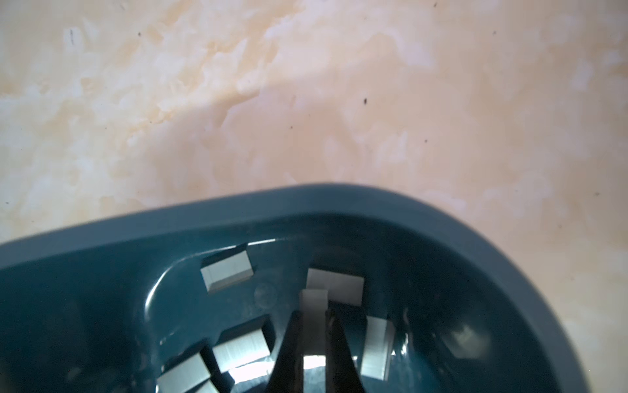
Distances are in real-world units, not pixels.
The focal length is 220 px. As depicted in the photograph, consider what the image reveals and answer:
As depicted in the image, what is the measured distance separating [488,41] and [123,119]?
0.620 ft

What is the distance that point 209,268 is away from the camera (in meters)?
0.111

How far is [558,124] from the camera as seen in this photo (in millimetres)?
99

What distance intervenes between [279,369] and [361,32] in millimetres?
134

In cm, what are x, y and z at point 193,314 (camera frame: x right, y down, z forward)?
(-6.1, 5.7, 11.3)

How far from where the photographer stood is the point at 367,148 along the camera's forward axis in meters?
0.107

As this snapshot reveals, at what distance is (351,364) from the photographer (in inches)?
2.54

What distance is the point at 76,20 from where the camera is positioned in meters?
0.124

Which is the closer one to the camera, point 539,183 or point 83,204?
point 539,183

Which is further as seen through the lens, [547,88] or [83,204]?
[83,204]

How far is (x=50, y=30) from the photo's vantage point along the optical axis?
126 millimetres

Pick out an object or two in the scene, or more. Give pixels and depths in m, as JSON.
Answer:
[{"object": "blue tray", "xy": [306, 204], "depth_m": 0.044}]

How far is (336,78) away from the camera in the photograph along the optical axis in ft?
0.358

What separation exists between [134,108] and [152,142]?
2.1 centimetres

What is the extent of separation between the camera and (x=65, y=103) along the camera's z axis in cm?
12.5

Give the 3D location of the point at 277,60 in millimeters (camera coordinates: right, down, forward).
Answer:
(-18, -65, 112)

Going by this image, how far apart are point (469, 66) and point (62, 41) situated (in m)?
0.218
